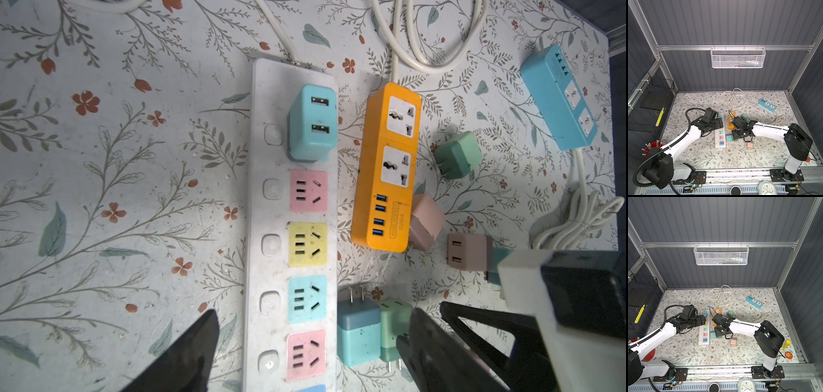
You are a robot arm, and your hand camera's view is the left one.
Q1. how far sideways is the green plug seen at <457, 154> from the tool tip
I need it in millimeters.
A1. 171 mm to the right.

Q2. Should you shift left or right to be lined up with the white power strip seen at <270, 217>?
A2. Left.

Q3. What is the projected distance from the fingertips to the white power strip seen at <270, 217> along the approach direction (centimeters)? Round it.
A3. 9 cm.

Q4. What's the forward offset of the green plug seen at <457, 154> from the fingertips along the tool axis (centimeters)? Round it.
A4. 19 cm.

